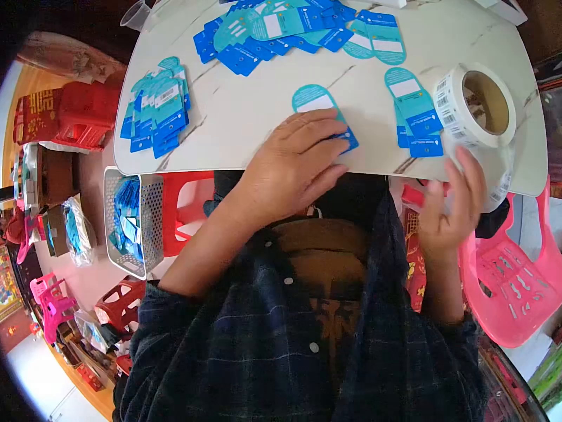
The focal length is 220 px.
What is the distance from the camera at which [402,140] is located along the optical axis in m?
0.212

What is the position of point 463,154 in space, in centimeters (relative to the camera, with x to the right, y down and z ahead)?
(18.6, -6.1, 15.9)

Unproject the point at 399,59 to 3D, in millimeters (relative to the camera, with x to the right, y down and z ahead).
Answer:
(143, -196, 193)

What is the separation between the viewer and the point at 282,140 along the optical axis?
0.654ft

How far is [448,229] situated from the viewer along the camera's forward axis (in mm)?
178

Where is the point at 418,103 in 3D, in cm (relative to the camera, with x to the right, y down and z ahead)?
(16.2, -13.4, 19.9)

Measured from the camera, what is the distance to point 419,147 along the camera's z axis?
20.7cm

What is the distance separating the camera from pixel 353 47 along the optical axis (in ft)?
0.666

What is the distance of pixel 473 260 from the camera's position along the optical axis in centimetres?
40.1

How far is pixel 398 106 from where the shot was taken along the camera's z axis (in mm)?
206

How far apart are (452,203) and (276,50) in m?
0.271

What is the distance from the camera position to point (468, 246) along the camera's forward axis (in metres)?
0.391

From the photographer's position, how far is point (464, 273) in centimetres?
41.3
